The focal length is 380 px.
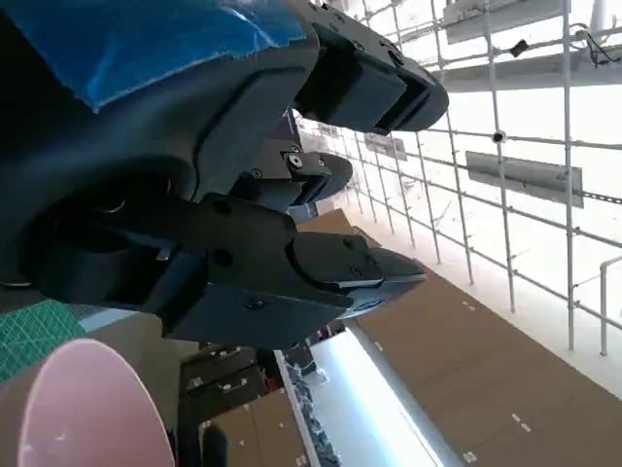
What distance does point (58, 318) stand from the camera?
39.1cm

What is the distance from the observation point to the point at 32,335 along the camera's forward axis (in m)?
0.339
